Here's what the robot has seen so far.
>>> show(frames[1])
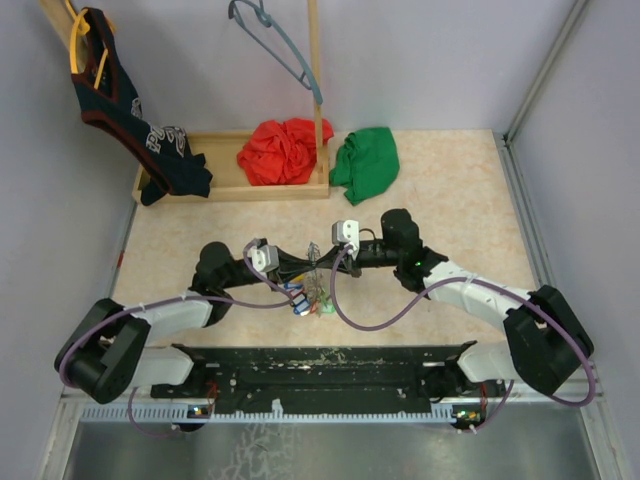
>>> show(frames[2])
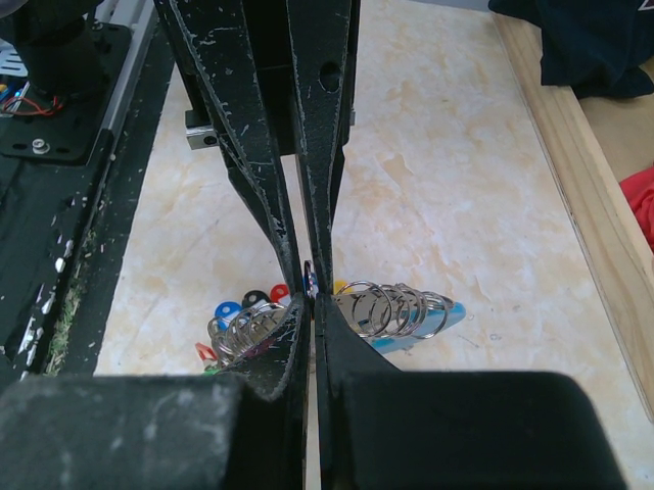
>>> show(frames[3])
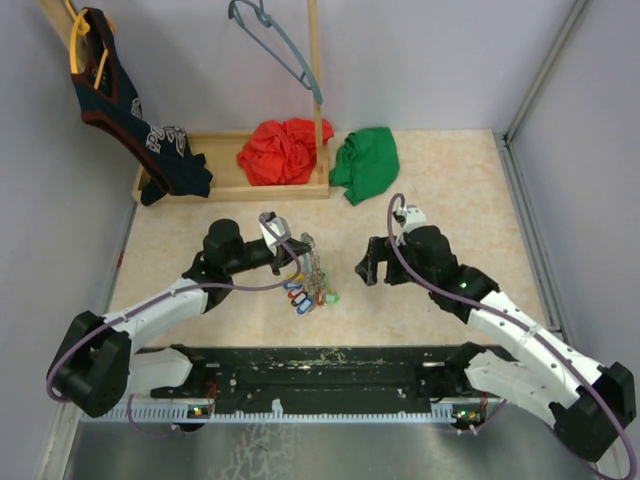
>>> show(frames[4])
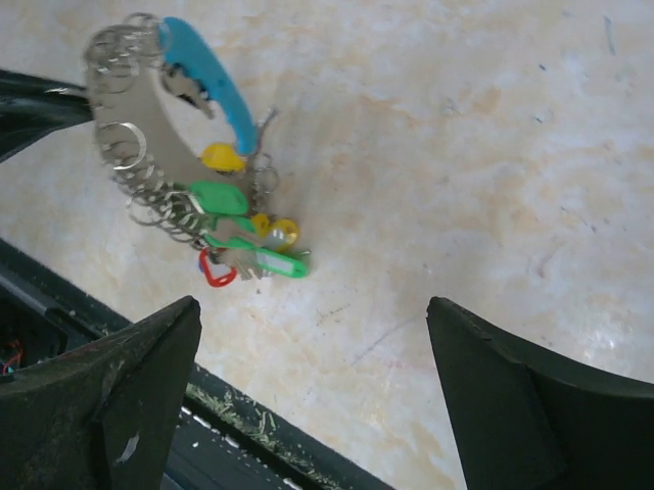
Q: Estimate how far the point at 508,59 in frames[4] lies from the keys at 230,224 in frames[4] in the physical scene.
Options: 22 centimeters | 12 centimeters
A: 22 centimeters
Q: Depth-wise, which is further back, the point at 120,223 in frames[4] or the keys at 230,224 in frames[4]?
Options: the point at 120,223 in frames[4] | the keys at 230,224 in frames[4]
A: the point at 120,223 in frames[4]
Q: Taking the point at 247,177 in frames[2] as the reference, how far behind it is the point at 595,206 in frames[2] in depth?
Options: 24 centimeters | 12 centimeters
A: 24 centimeters
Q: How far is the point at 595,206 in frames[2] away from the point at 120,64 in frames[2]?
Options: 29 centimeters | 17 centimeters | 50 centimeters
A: 50 centimeters
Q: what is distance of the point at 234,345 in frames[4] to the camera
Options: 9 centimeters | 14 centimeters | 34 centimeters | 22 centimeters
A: 34 centimeters
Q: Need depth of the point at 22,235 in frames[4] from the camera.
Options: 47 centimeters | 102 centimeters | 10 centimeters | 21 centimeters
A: 47 centimeters
